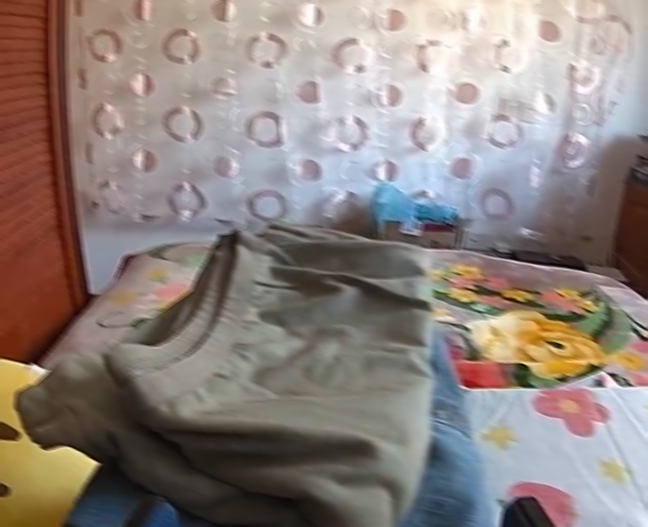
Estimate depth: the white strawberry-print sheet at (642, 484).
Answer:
10.9 inches
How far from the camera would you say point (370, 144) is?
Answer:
75.8 inches
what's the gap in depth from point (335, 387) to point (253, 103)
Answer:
63.9 inches
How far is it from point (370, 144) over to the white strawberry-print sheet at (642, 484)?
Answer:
69.0 inches
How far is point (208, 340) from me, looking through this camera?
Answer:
8.9 inches
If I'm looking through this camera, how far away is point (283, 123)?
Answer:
73.5 inches
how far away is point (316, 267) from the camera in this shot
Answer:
12.0 inches
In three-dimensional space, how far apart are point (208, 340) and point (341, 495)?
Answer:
4.1 inches
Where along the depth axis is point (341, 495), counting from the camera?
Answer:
5.9 inches
